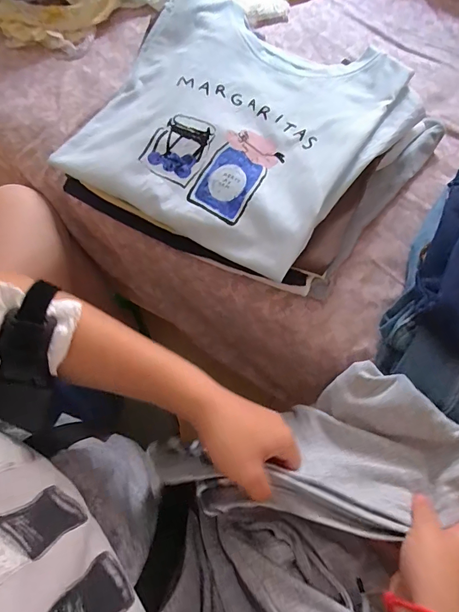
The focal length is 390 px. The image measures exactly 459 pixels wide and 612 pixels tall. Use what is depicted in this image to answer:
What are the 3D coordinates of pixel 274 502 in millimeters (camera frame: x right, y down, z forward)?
(36, 158, 322)

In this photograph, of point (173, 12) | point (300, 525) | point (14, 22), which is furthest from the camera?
point (14, 22)

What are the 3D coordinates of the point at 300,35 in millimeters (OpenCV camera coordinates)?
(113, -433, 613)

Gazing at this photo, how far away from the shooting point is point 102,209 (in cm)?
47.6

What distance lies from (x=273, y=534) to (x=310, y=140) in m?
0.405

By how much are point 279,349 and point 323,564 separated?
243mm

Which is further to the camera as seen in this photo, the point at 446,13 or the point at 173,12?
the point at 446,13

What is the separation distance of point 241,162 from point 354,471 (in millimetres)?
337

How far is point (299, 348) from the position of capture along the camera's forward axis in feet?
1.608

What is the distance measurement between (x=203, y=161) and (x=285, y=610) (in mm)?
426

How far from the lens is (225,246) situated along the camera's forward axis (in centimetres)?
42.0

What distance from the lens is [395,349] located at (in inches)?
16.27

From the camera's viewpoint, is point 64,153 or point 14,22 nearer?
point 64,153

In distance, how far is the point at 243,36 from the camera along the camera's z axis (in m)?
0.517

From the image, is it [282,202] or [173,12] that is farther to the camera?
[173,12]

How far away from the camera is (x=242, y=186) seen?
0.424 m

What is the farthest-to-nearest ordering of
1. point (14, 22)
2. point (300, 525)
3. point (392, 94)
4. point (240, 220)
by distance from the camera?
point (14, 22)
point (392, 94)
point (240, 220)
point (300, 525)

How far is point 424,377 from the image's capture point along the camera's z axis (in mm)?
396

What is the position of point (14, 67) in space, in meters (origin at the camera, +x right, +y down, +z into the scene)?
(-0.329, -0.365, 0.576)

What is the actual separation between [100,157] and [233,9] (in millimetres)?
304

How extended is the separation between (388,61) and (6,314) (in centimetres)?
51.6

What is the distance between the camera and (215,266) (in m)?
0.475

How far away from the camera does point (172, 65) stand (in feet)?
1.605
